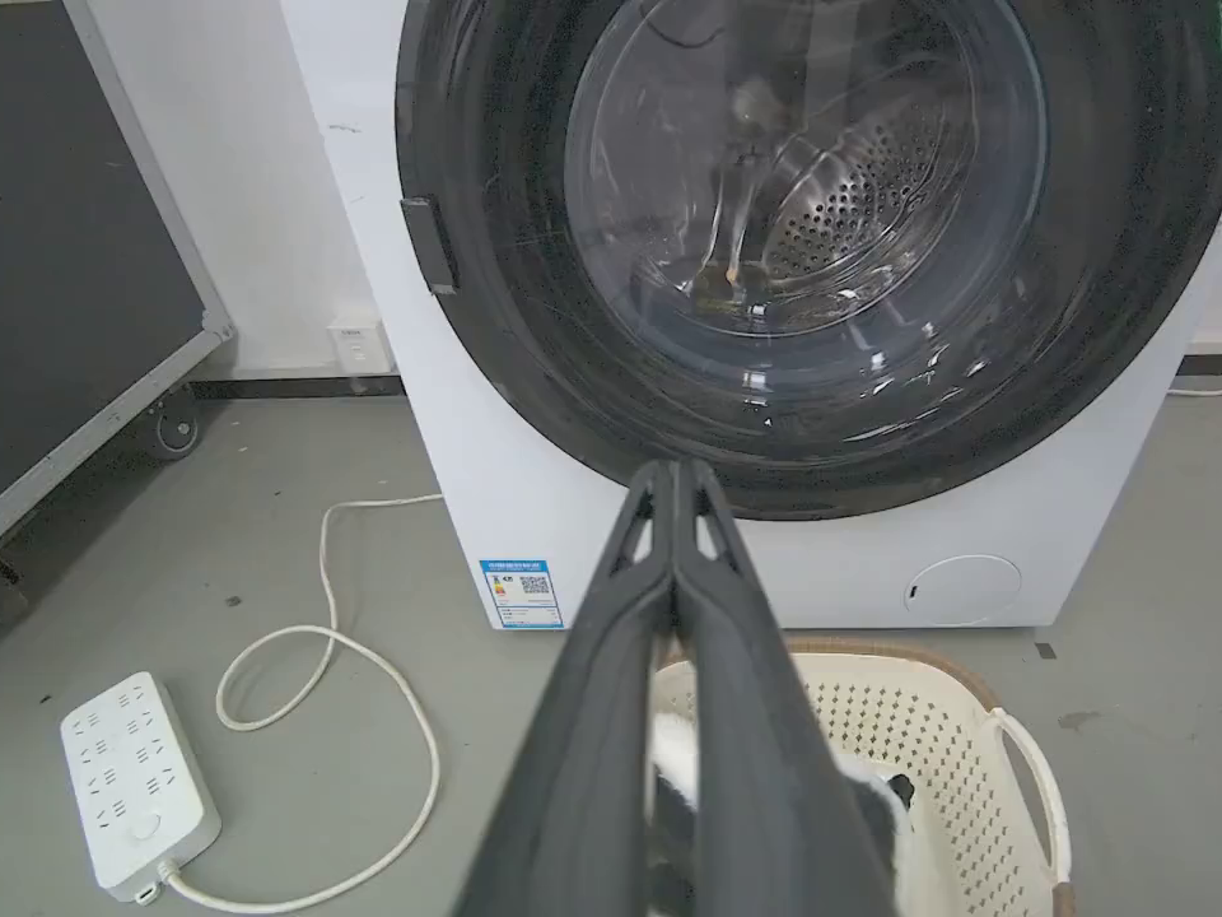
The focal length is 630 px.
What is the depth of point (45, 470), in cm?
76.8
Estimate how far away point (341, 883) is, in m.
0.517
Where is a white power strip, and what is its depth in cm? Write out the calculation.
Pixel: (150, 817)
Edge pixels: (81, 814), (195, 765)
Span in the image = sqrt((195 - 81)^2 + (814 - 765)^2) = 124 px
Physical span ≈ 10.5 cm
Distance from the camera = focal length * physical span / span in the image = 630 * 10.5 / 124 = 53.3 cm
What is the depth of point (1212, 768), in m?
0.558
